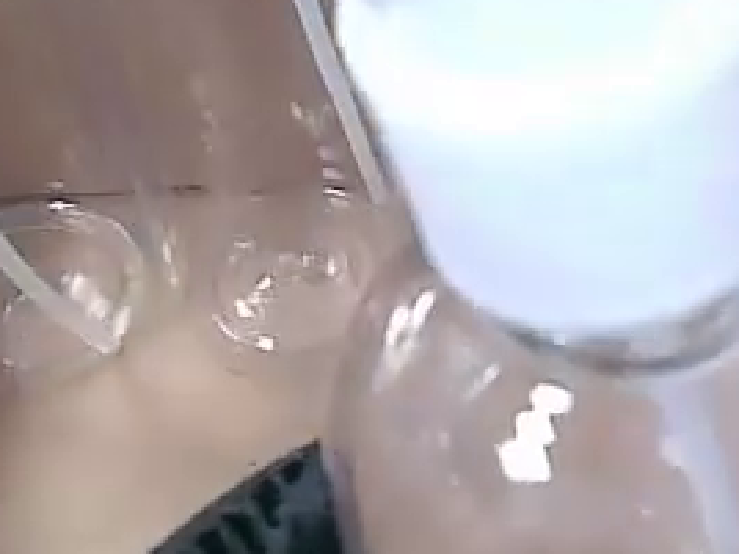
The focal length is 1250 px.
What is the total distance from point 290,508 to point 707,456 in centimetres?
3.6

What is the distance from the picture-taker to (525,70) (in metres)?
0.08

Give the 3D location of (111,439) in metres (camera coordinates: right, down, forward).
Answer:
(-0.042, 0.027, 0.209)

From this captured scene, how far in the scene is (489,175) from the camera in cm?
8.1

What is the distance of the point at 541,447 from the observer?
99mm

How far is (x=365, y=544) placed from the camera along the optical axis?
110 mm

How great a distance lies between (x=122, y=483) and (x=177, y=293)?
0.04 metres

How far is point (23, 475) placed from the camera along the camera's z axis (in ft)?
0.68

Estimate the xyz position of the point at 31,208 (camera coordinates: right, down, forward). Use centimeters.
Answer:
(-6.1, -1.3, 23.8)

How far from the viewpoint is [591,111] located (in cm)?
7.9

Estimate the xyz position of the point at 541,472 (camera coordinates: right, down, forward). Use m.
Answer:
(0.014, 0.016, 0.100)

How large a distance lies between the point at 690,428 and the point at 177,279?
140 millimetres

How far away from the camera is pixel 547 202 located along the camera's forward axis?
0.270 feet

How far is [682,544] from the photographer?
4.10 inches

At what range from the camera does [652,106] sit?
8.0 cm
